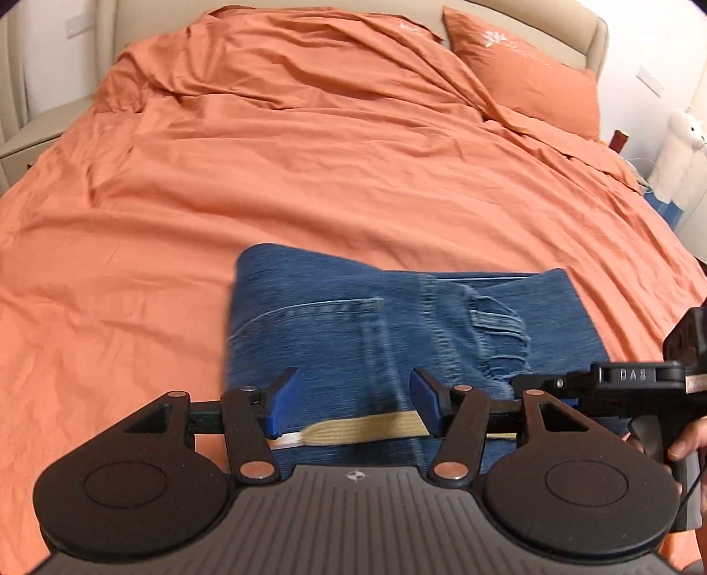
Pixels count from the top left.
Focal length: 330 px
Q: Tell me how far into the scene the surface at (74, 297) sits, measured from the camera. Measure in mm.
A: roughly 237 mm
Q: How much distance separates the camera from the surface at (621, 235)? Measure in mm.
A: roughly 488 mm
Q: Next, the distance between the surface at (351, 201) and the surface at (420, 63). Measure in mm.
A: roughly 519 mm
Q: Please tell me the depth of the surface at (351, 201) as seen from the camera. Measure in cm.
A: roughly 38.6 cm
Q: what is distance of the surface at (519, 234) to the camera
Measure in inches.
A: roughly 16.4 in
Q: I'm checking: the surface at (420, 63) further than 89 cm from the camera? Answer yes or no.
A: no
